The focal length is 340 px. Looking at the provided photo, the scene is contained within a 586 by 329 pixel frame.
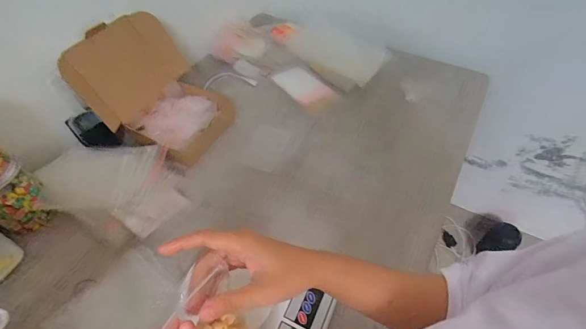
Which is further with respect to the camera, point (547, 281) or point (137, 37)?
point (137, 37)

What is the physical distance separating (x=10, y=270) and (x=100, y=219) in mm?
165

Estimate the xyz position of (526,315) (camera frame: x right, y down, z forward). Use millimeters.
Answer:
(153, 99, 221)

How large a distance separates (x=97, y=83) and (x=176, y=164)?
0.224 m

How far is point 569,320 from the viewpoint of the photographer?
200 mm

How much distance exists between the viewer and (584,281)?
0.689 feet

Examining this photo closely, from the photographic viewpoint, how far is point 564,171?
3.740 ft

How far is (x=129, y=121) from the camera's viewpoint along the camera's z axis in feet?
2.278

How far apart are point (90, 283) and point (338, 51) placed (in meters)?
0.807

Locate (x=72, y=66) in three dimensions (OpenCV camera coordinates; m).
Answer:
(-0.402, -0.179, 0.617)

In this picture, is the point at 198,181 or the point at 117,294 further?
the point at 198,181

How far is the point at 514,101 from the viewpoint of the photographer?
1011 mm

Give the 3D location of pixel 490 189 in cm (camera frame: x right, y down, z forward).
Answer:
(75.8, 9.5, 129.6)

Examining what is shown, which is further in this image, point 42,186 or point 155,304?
point 42,186

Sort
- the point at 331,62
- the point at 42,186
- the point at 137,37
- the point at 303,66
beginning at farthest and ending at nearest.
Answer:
the point at 331,62
the point at 303,66
the point at 137,37
the point at 42,186

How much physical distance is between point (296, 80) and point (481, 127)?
687 millimetres

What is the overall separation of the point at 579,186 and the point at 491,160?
0.933 ft

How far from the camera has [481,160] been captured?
1.228 metres

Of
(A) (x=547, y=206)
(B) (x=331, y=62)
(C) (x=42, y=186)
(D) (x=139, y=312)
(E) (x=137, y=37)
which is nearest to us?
(D) (x=139, y=312)

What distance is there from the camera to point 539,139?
1.096 meters

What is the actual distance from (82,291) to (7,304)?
0.136m

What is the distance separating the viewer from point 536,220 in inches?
50.69

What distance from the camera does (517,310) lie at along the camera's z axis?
22.9 centimetres
